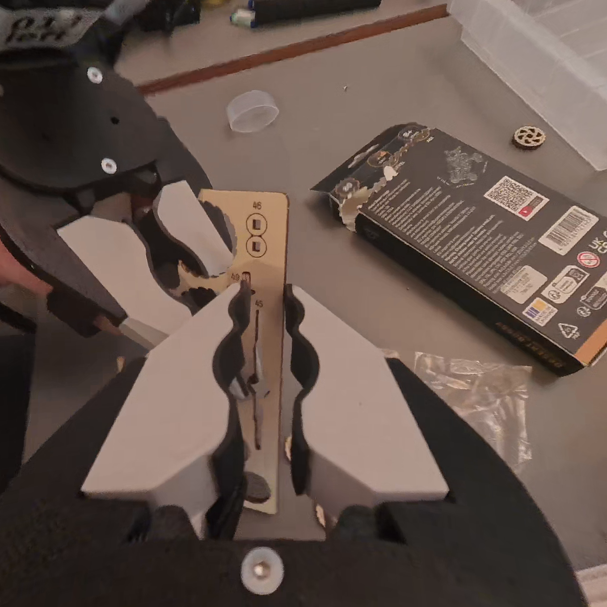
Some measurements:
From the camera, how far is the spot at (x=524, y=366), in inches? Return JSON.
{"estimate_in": 8.5}
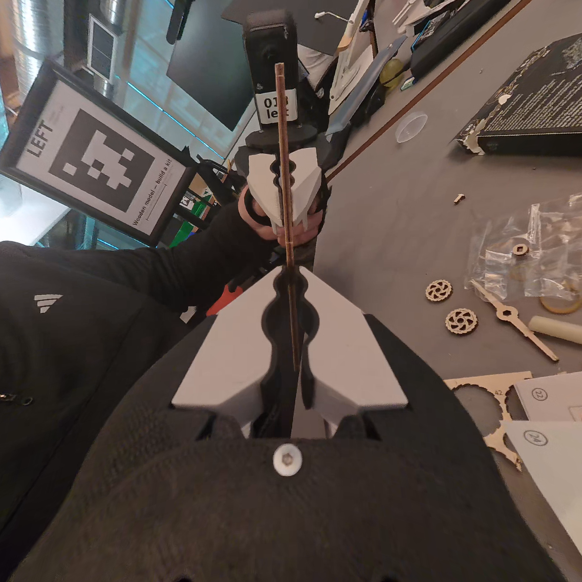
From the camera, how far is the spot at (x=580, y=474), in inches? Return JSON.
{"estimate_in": 3.6}
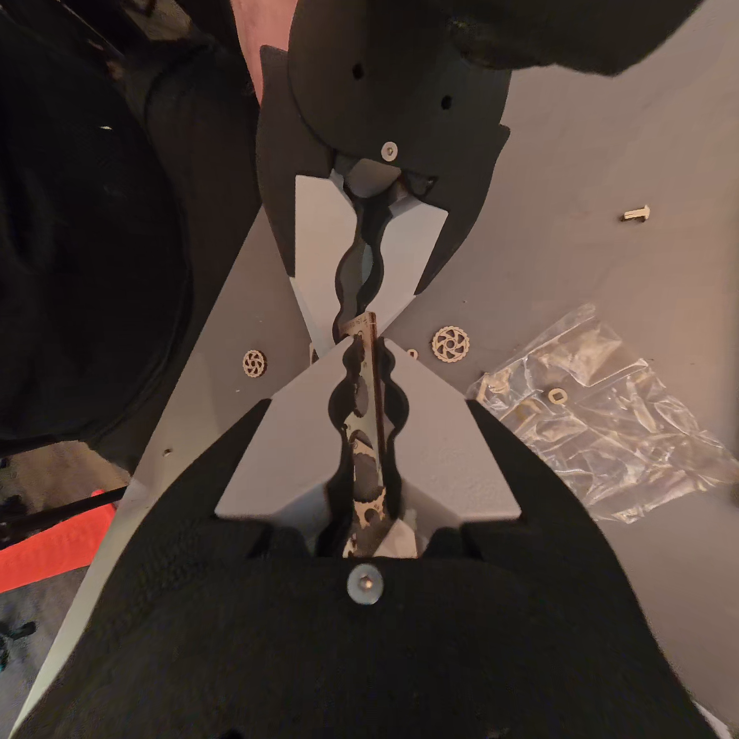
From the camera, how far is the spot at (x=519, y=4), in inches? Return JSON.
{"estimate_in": 1.5}
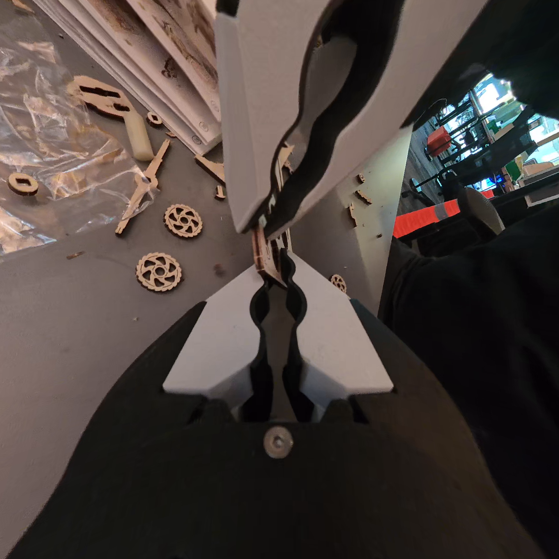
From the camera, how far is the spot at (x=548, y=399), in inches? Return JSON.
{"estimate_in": 6.7}
